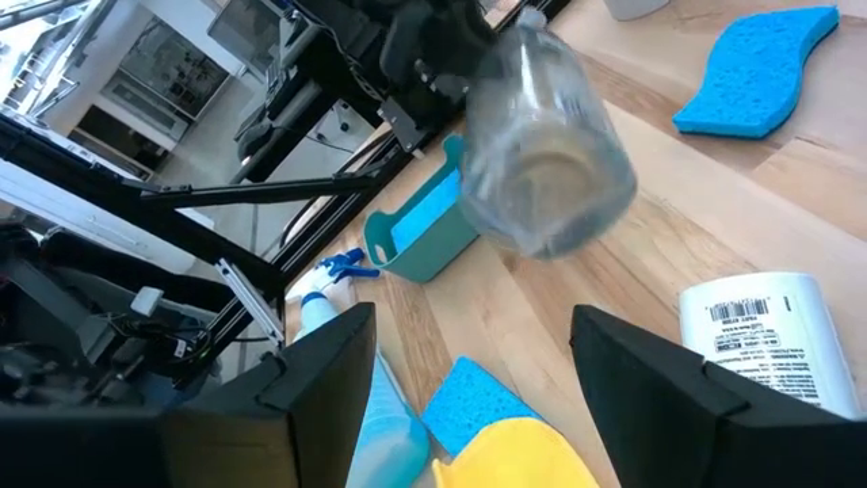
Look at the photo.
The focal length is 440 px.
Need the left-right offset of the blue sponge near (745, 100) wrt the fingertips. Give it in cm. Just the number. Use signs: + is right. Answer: 21.1
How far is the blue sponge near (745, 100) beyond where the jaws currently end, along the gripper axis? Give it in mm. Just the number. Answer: 232
